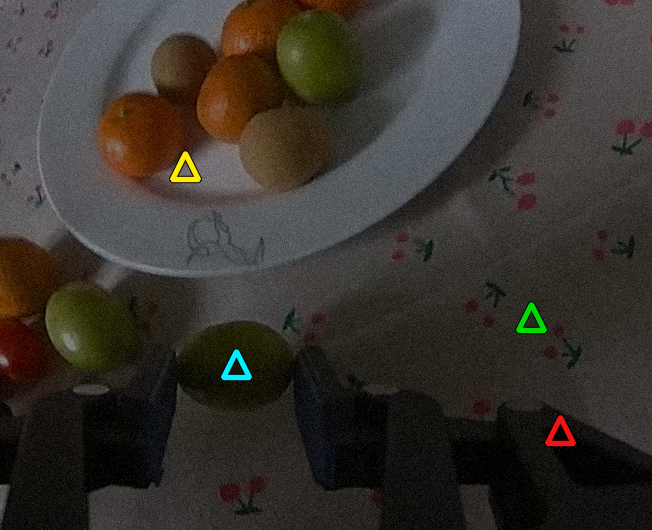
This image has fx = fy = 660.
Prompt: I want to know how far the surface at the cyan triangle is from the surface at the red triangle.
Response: 75 mm

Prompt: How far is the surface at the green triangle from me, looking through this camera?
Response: 177 mm

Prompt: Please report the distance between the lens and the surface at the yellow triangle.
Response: 241 mm

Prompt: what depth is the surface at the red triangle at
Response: 85 mm

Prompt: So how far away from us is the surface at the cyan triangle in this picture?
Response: 140 mm

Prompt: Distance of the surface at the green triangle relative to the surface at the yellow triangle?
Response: 137 mm

